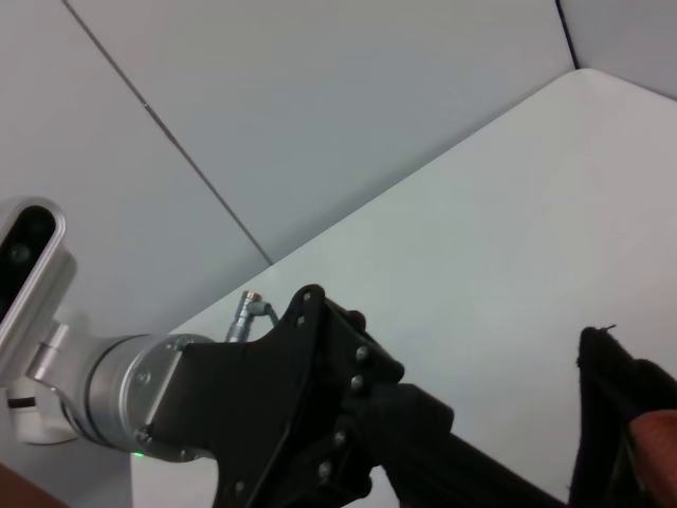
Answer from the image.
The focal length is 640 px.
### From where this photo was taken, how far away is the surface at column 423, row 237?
I'd say 0.605 meters.

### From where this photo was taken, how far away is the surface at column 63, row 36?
I'd say 0.545 meters.

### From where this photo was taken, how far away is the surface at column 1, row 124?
I'd say 0.566 meters.

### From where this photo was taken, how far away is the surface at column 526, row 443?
I'd say 0.410 meters.

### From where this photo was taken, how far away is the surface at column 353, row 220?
I'd say 0.680 meters.

